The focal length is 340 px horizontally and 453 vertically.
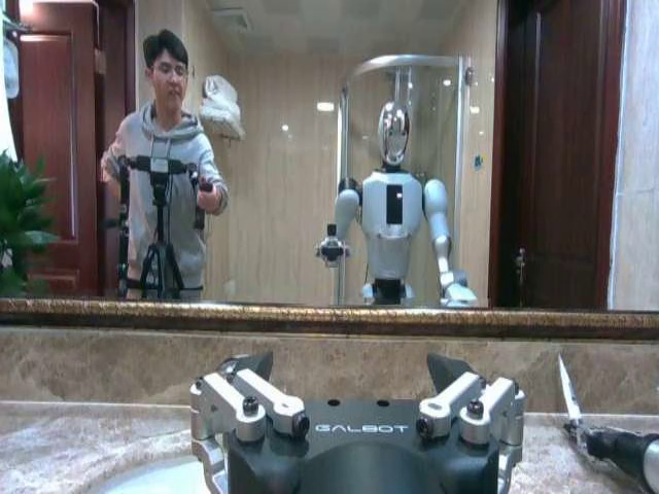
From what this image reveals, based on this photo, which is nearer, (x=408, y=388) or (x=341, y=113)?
(x=408, y=388)

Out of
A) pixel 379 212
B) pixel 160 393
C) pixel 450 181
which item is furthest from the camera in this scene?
pixel 450 181

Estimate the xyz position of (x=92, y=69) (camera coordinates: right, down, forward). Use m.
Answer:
(-0.899, -0.515, 1.255)

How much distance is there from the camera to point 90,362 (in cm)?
57.9

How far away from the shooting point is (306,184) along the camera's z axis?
176.9cm

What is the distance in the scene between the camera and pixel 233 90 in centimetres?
160.0

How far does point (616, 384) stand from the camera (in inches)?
25.26

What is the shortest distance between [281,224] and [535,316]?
131.6cm

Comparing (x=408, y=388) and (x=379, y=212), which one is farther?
(x=379, y=212)

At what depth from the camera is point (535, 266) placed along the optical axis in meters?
1.245

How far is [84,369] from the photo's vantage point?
1.894 feet

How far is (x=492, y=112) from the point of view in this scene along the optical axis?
134.7 centimetres

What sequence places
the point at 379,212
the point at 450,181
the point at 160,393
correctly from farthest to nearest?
the point at 450,181 > the point at 379,212 > the point at 160,393

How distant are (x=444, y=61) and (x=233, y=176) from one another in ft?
3.606

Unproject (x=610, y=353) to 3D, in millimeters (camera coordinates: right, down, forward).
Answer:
(522, 141, 640)

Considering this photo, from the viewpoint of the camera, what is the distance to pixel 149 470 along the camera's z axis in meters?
0.472

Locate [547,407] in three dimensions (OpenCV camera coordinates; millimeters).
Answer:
(400, 216, 636)

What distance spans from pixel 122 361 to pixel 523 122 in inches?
55.39

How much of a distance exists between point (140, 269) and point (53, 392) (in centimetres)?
49.9

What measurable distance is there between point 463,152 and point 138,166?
128.5 centimetres

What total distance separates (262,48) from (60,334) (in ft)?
4.955

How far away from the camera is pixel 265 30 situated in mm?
1673

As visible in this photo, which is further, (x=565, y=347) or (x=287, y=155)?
(x=287, y=155)
